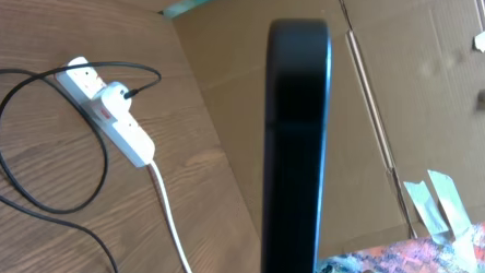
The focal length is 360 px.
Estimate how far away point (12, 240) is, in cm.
39.8
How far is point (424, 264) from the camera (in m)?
1.036
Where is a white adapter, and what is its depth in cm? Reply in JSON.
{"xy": [103, 102], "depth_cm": 53.6}
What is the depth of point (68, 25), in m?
0.586
